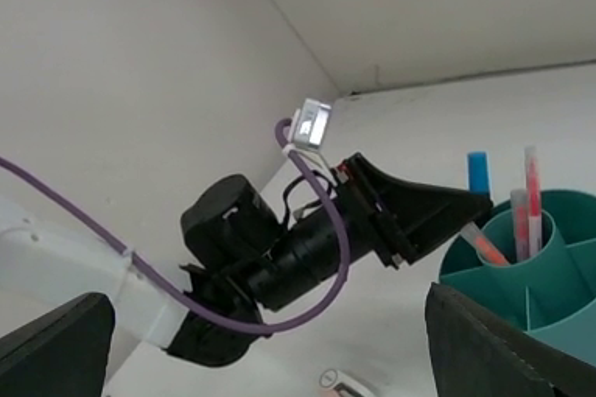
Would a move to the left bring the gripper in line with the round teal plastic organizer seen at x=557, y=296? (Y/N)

N

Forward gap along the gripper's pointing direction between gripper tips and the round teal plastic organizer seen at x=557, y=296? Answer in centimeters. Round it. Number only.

17

